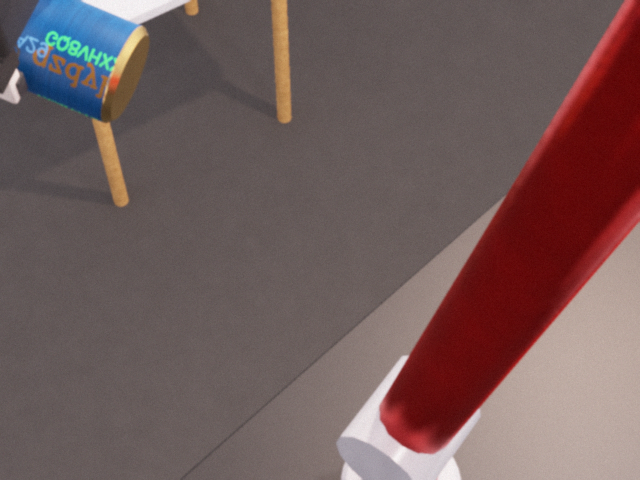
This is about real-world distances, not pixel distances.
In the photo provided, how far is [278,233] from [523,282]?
160.1cm

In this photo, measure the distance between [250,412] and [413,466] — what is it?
1.182m

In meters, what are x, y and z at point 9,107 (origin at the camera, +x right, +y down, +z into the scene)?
(-0.647, -0.276, 2.278)

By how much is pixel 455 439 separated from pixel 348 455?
76mm

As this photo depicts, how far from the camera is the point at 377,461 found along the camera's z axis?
2.416ft

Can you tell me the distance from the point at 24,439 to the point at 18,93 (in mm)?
1295

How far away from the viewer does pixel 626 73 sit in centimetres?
37.8

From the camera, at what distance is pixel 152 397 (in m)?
1.897

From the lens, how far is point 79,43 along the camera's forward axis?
2.173 feet

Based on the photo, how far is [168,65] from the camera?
2.344m

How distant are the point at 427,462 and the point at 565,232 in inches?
12.30

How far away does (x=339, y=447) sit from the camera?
762 millimetres

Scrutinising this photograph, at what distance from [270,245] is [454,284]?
1.514 m

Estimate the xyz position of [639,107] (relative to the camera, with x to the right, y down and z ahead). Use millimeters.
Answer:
(112, -46, 382)

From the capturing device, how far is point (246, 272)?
204.3cm

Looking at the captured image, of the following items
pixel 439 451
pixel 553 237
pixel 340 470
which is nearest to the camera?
pixel 553 237

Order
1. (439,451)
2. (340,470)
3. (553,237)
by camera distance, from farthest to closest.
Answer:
(340,470) → (439,451) → (553,237)

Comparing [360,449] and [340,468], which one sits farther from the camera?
[340,468]

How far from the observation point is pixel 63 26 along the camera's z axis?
0.664 metres

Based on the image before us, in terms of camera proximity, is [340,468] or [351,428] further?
[340,468]

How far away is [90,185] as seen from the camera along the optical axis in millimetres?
2161

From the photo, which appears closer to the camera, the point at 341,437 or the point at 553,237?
the point at 553,237

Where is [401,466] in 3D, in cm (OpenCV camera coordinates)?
(5.3, 14.9, 71.8)
